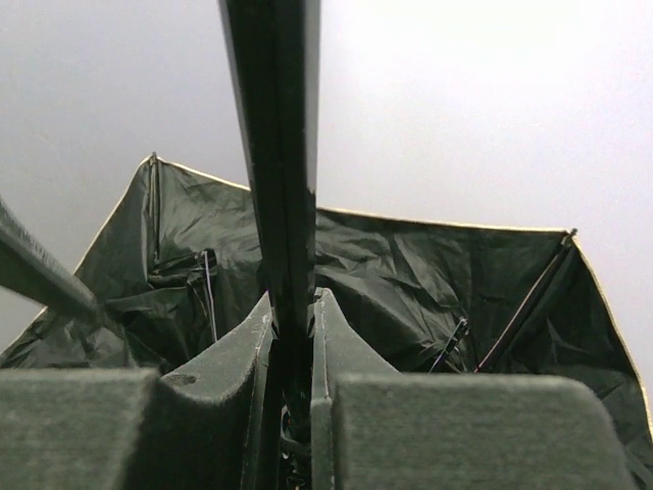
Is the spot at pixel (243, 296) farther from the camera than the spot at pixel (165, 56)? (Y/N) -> N
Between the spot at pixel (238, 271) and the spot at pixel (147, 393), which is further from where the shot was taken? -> the spot at pixel (238, 271)
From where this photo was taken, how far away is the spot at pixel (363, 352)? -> about 3.5 inches
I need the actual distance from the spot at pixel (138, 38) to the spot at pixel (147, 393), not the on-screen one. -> about 25.5 inches
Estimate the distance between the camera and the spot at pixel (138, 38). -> about 22.5 inches
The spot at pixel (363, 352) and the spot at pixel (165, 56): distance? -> about 25.1 inches
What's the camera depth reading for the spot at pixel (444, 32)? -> about 23.0 inches
